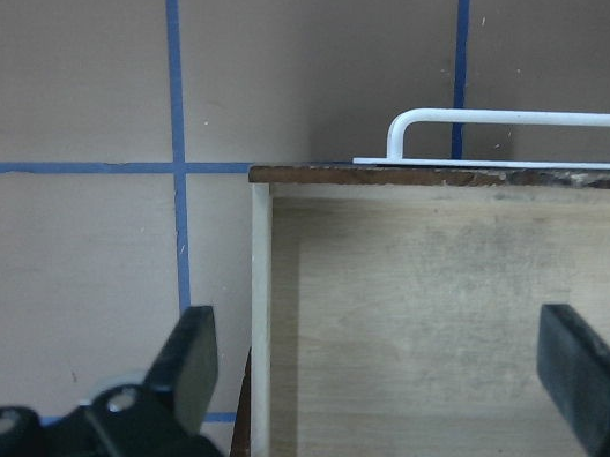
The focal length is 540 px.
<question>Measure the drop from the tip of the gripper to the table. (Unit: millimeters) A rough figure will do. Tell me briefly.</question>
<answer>The tips are 314 millimetres up.</answer>
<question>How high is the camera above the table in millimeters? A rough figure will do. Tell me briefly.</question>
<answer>The camera is at 463 millimetres.</answer>
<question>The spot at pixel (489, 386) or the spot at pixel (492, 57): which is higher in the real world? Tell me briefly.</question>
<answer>It's the spot at pixel (489, 386).</answer>
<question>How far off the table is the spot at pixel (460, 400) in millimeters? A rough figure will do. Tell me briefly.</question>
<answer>It's 129 millimetres up.</answer>
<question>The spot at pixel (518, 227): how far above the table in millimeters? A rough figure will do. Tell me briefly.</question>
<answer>It's 117 millimetres up.</answer>
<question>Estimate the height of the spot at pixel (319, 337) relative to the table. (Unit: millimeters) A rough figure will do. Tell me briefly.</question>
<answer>It's 124 millimetres up.</answer>
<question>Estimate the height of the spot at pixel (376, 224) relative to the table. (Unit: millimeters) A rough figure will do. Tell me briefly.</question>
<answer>It's 116 millimetres up.</answer>
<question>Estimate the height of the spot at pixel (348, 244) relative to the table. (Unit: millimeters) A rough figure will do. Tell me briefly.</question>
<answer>It's 117 millimetres up.</answer>
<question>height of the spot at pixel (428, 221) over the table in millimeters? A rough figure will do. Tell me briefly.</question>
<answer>Its height is 118 millimetres.</answer>
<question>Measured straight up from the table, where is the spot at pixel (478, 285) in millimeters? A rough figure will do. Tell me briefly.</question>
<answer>Its height is 121 millimetres.</answer>
